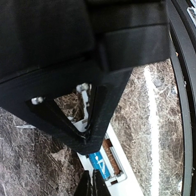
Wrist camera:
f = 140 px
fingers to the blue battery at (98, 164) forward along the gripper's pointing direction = 1.4 centimetres.
